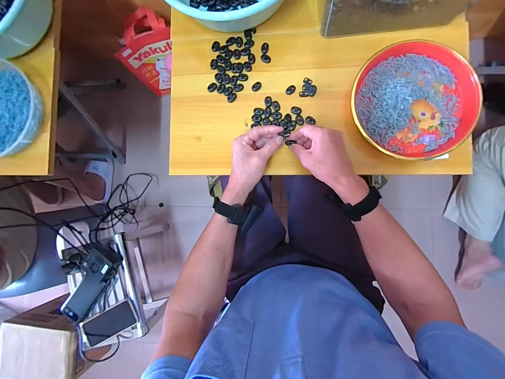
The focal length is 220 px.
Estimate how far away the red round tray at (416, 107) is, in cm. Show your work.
Edge pixels: (350, 100), (482, 100)
True size ≈ 25.5 cm
Apparent size = 482 - 350 = 132 px
Distance from the camera = focal length × true size / apparent size = 220 × 25.5 / 132 = 42.5 cm
